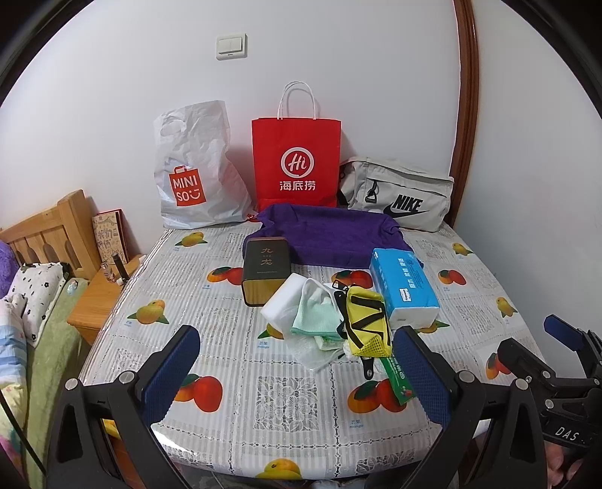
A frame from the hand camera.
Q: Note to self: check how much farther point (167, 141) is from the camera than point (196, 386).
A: 155 mm
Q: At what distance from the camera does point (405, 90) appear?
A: 540 mm
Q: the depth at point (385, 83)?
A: 530 mm
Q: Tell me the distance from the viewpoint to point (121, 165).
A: 594 mm
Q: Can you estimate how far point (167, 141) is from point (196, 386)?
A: 496 mm
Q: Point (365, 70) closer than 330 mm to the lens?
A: no
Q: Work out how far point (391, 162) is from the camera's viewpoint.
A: 581 mm
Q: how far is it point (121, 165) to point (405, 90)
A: 1003 mm
